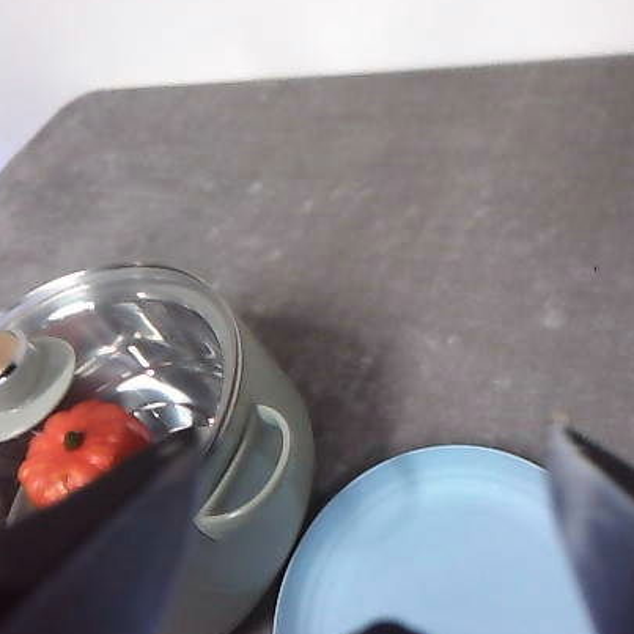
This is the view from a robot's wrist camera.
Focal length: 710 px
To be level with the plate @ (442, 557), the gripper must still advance 231 millimetres.
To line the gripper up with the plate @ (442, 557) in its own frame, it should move 41 millimetres right and 228 millimetres down.
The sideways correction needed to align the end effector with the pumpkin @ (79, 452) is 180 millimetres left.
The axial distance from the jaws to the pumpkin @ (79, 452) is 256 millimetres.
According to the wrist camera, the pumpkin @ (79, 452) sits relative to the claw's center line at 169 millimetres down.
